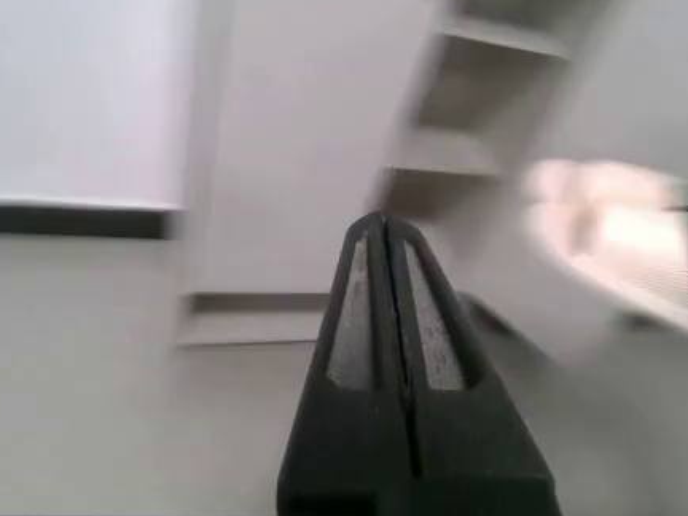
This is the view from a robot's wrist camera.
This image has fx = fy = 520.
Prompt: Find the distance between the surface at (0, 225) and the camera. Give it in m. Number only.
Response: 0.938

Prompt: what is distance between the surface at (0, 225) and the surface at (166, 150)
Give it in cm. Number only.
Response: 33.3

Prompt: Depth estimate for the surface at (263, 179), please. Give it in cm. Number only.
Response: 71.4

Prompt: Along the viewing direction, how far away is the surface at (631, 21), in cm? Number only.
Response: 67.9

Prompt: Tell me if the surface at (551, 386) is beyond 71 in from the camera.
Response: no

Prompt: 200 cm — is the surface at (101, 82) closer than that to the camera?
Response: yes

